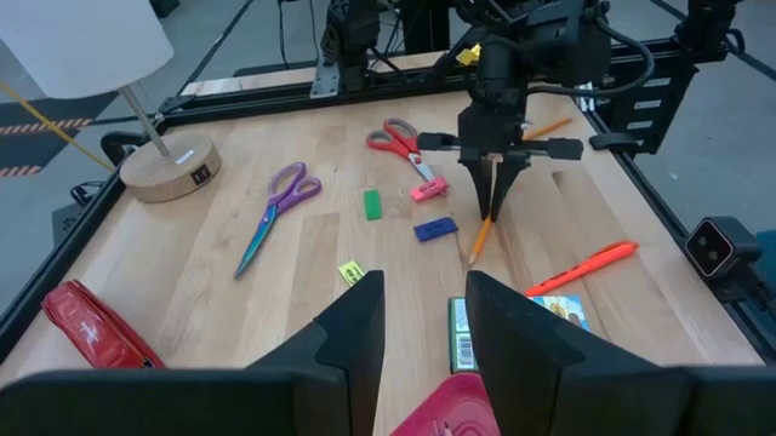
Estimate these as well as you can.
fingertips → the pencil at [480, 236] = 13.8 inches
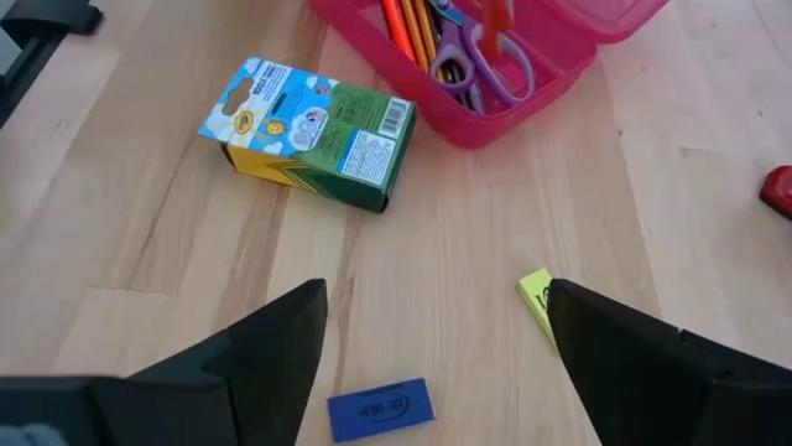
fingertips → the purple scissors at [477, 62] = 9.3 inches
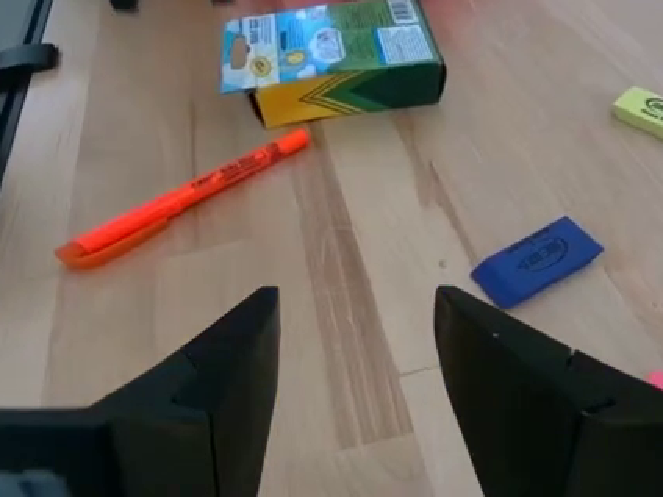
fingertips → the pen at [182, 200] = 6.3 inches
